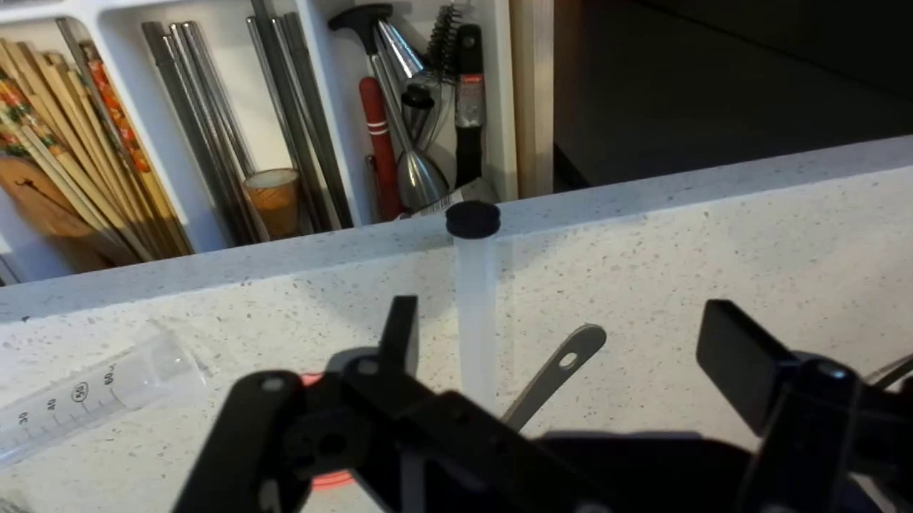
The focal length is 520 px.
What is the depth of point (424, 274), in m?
0.292
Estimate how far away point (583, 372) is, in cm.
36.3
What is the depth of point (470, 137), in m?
0.404
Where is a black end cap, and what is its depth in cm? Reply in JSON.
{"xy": [473, 216], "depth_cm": 26.2}
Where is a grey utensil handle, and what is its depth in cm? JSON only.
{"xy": [585, 343], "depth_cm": 34.3}
